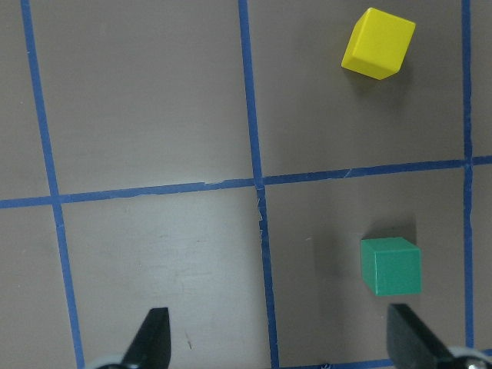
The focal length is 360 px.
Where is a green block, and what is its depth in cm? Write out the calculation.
Pixel: (390, 260)
Endpoints: (361, 266), (420, 266)
Size in the image = 420 - 361 = 59 px
Real size: about 6.3 cm
Distance = focal length * real size / size in the image = 360 * 6.3 / 59 = 38.4 cm
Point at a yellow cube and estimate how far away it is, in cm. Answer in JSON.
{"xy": [381, 34], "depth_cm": 34.5}
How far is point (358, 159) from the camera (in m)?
0.408
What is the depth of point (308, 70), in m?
0.396
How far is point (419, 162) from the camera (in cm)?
40.8
